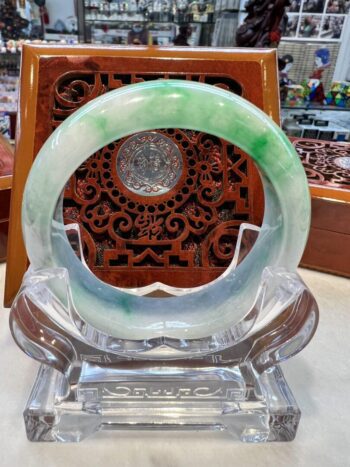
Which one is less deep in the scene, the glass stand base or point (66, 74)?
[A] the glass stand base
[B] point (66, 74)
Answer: [A]
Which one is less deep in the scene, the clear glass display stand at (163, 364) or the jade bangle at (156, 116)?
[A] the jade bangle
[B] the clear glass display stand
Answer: [A]
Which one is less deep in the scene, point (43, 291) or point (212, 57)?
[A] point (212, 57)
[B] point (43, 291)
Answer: [B]
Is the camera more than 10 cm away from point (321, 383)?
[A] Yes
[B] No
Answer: [A]
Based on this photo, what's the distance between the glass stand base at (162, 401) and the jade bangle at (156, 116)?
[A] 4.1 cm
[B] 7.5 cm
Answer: [B]
